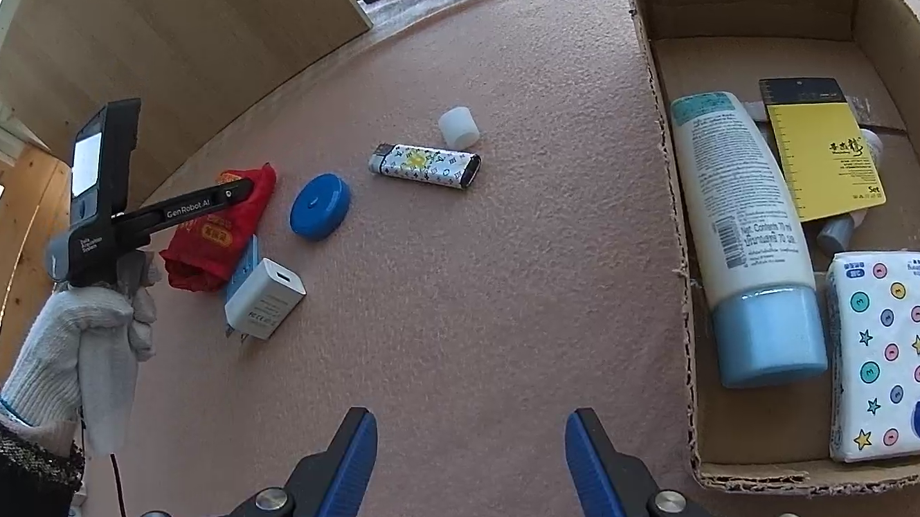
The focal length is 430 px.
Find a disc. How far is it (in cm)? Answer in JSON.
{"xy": [320, 205], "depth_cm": 27.7}
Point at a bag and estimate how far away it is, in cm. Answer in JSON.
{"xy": [217, 236], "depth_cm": 29.7}
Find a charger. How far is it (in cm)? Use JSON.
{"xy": [265, 300], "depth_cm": 25.4}
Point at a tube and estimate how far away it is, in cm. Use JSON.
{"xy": [744, 236], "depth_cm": 13.2}
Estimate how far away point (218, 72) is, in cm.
39.0
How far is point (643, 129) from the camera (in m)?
0.20
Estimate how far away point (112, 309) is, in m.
0.22
